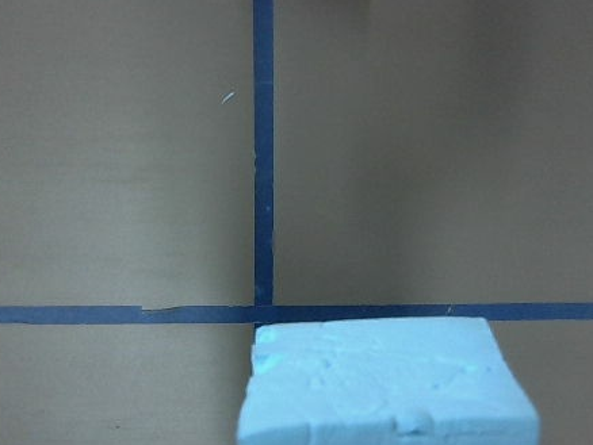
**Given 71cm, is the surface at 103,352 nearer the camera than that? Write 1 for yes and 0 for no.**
1

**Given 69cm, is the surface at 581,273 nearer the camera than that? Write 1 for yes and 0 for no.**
1

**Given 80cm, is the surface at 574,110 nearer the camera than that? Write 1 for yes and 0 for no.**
1

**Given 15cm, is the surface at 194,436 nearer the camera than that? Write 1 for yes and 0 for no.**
0

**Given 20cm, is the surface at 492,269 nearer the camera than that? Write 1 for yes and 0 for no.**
0

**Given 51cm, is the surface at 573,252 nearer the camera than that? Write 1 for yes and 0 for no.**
1

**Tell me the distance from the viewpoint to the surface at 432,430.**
Approximately 12.1cm

